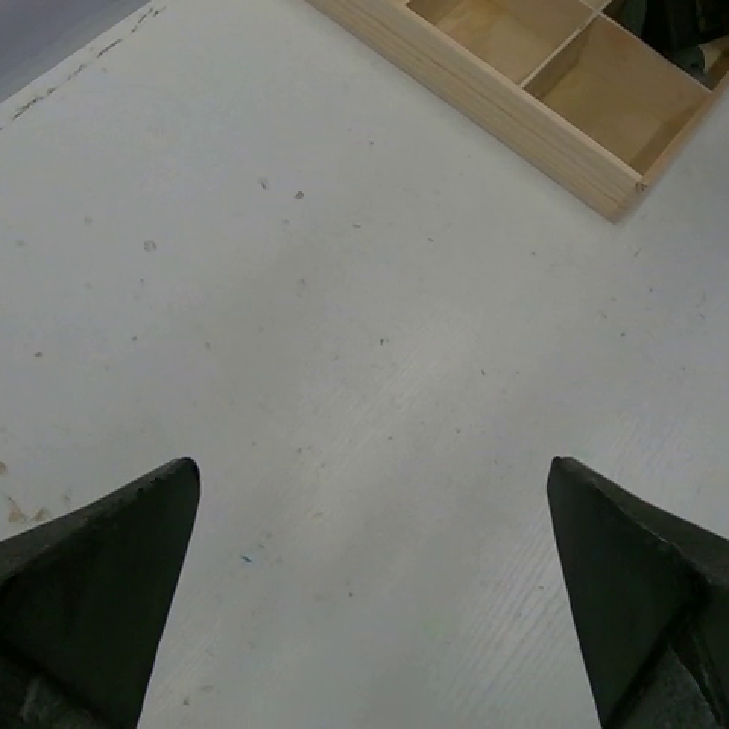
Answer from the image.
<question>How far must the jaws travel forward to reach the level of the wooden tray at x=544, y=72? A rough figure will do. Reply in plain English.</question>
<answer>About 0.38 m along the axis.</answer>
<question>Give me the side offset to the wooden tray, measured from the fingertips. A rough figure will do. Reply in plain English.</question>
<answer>0.11 m to the right, roughly.</answer>
